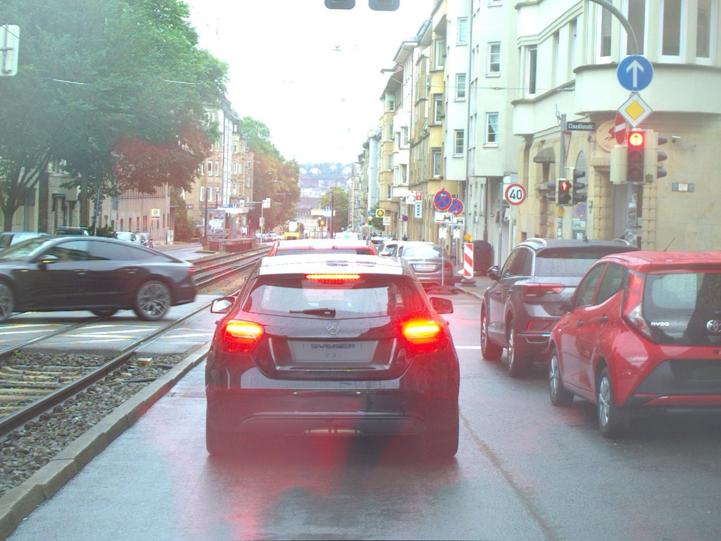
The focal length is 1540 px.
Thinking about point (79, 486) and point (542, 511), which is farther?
point (79, 486)

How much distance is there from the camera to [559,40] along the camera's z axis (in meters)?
49.1

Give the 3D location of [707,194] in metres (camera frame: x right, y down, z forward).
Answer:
(8.32, -1.81, 37.01)

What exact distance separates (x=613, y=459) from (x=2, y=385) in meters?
8.00

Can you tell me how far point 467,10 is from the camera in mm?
75437

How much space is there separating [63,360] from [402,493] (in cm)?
1011

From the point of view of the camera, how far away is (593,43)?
42.3 m

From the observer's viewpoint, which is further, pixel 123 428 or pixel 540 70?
pixel 540 70

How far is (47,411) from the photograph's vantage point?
43.7 ft

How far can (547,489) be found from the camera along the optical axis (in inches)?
382

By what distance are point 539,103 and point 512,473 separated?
4144 cm

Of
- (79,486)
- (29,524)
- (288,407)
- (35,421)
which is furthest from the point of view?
(35,421)

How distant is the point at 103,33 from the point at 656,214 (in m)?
29.7

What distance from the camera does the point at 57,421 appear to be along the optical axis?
13413 millimetres

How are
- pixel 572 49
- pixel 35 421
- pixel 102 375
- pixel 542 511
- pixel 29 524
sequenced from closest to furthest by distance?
pixel 29 524, pixel 542 511, pixel 35 421, pixel 102 375, pixel 572 49

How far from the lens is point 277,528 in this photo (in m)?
8.37

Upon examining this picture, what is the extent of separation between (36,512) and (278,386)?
7.49 ft

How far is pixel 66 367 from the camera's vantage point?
1914cm

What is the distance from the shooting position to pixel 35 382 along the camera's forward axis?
1735cm

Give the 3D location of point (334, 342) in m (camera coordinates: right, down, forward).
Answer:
(-0.17, 0.48, 10.30)

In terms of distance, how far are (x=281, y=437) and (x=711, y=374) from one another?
3.53 m

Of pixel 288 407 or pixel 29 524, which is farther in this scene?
pixel 288 407

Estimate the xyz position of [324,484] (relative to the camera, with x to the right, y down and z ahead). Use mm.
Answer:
(-237, 1401, 10197)
